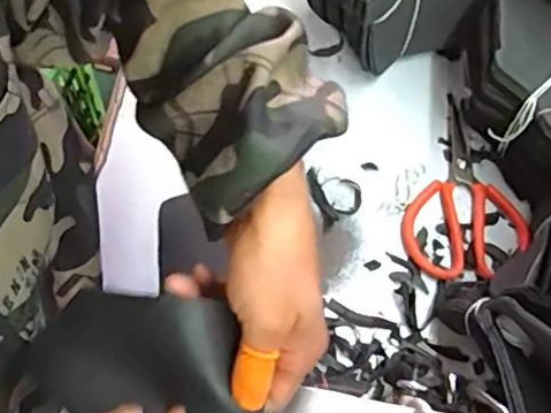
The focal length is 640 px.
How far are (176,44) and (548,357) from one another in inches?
12.91

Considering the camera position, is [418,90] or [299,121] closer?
[299,121]

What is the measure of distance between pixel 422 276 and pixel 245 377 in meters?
0.277

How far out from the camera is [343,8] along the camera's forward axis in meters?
0.593

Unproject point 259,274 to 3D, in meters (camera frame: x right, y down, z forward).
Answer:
(-0.008, 0.034, 0.316)

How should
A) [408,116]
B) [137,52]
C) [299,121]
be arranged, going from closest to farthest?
[299,121] < [137,52] < [408,116]

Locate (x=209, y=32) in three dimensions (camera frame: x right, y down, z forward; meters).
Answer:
(-0.034, -0.090, 0.340)

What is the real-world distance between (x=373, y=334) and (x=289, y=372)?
8.45 inches

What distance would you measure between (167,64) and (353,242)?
0.905 ft

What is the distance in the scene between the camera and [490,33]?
1.860ft

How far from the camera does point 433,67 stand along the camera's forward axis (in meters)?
0.668

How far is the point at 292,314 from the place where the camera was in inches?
12.57

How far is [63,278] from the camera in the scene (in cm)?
45.4

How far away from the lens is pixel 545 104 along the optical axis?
21.19 inches

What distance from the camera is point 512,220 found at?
60.1cm

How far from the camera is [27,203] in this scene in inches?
14.49

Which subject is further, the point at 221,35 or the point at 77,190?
the point at 77,190

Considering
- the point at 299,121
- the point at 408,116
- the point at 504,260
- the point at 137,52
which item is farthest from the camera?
the point at 408,116

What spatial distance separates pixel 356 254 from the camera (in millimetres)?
574

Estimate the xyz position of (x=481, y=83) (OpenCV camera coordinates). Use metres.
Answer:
(0.180, -0.107, 0.572)

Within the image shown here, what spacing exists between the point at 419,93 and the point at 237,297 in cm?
40.3

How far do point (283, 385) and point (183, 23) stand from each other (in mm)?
200
